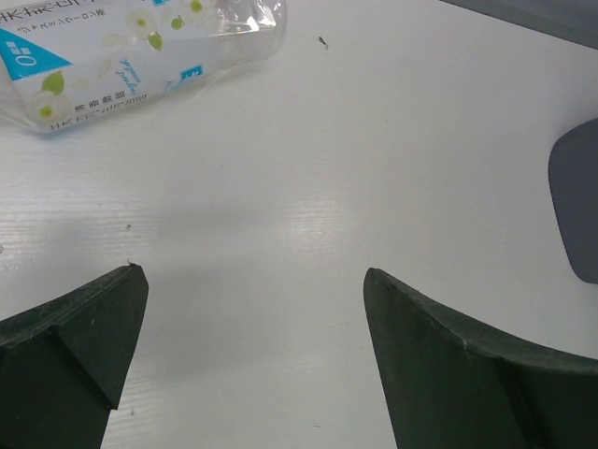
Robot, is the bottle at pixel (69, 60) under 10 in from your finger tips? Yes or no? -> yes
